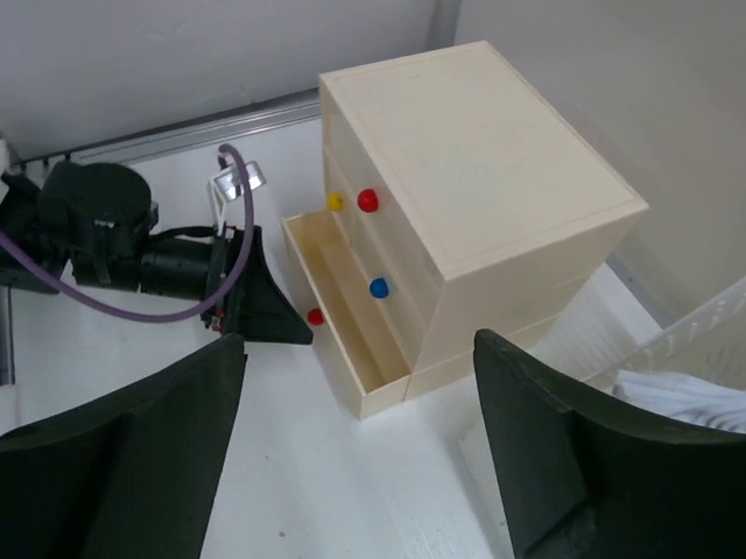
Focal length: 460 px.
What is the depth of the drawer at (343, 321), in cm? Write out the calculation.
Physical span ≈ 23.1 cm
Edge pixels: (292, 218), (386, 407)
Span in pixels = √((386 − 292)² + (407 − 218)²) = 211 px
Depth = focal length × physical span ÷ span in pixels = 460 × 23.1 ÷ 211 = 50.4 cm
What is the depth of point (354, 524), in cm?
42.2
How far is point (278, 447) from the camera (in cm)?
45.4
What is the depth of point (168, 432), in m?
0.095
